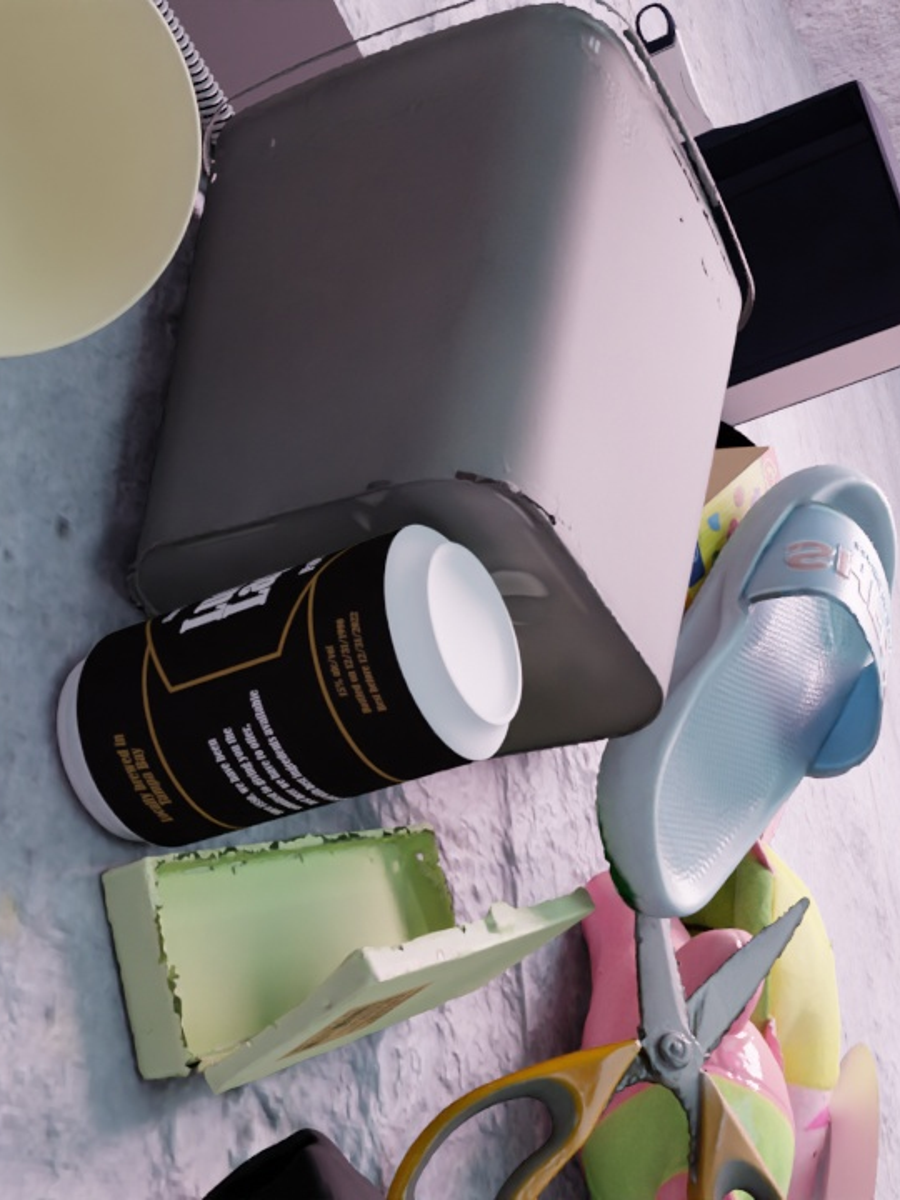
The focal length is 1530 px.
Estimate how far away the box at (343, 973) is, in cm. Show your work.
Edges: (119, 986), (588, 896)
True size across the line of sight ≈ 16.5 cm
Apparent size = √((588 - 119)² + (986 - 896)²) = 478 px
Distance = focal length · true size / apparent size = 1530 · 16.5 / 478 = 52.8 cm
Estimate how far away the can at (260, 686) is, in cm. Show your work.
Edges: (64, 773), (513, 622)
True size across the line of sight ≈ 14.4 cm
Apparent size = √((513 - 64)² + (773 - 622)²) = 474 px
Distance = focal length · true size / apparent size = 1530 · 14.4 / 474 = 46.5 cm
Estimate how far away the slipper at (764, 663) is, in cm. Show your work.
Edges: (884, 497), (638, 911)
True size across the line of sight ≈ 20.2 cm
Apparent size = √((884 - 638)² + (911 - 497)²) = 482 px
Distance = focal length · true size / apparent size = 1530 · 20.2 / 482 = 64.1 cm
